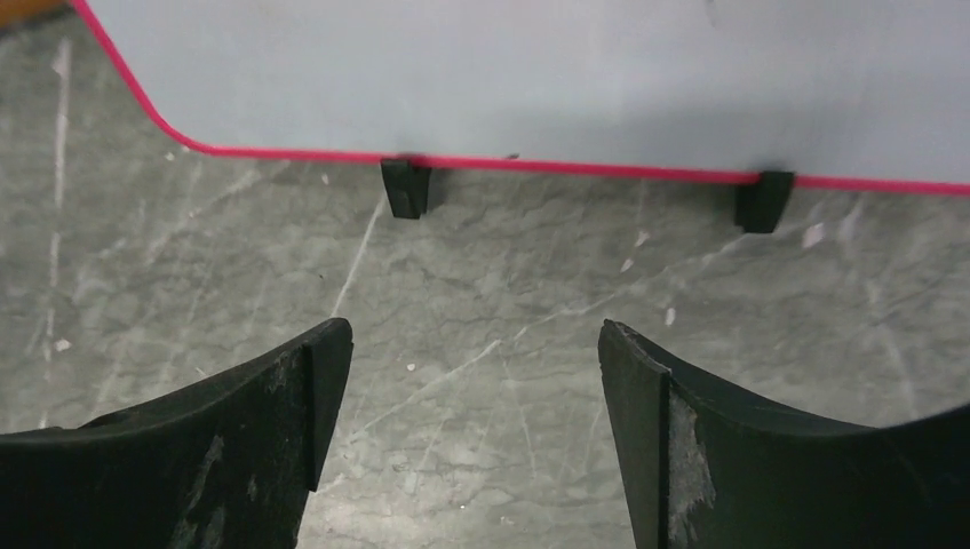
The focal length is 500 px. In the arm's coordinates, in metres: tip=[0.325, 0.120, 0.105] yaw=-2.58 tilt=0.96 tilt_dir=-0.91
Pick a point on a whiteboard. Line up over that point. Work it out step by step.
Whiteboard: at (712, 90)
Spot straight below the gripper: (509, 326)
Offset right in the image ≈ 0.081 m
Offset up in the image ≈ 0.087 m
Image right, in the arm's axes = (cos(yaw), sin(yaw)) = (cos(-2.58), sin(-2.58)) = (-0.846, -0.533)
Image up, in the arm's axes = (-sin(yaw), cos(yaw)) = (0.533, -0.846)
Move = offset right × image right + offset up × image up = 0.081 × (-0.846, -0.533) + 0.087 × (0.533, -0.846) = (-0.022, -0.117) m
Goal = tip + move = (0.325, 0.120) + (-0.022, -0.117) = (0.303, 0.003) m
Distance to move = √((-0.022)² + (-0.117)²) = 0.119 m
Lined up before moving (within 0.02 m)? 0.119 ≥ 0.02, so no
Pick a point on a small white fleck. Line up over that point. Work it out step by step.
Small white fleck: at (813, 237)
Spot straight below the gripper: (509, 326)
Offset right in the image ≈ 0.143 m
Offset up in the image ≈ 0.043 m
Image right, in the arm's axes = (cos(yaw), sin(yaw)) = (cos(-2.58), sin(-2.58)) = (-0.846, -0.533)
Image up, in the arm's axes = (-sin(yaw), cos(yaw)) = (0.533, -0.846)
Move = offset right × image right + offset up × image up = 0.143 × (-0.846, -0.533) + 0.043 × (0.533, -0.846) = (-0.098, -0.113) m
Goal = tip + move = (0.325, 0.120) + (-0.098, -0.113) = (0.227, 0.007) m
Distance to move = √((-0.098)² + (-0.113)²) = 0.150 m
Lined up before moving (within 0.02 m)? 0.150 ≥ 0.02, so no
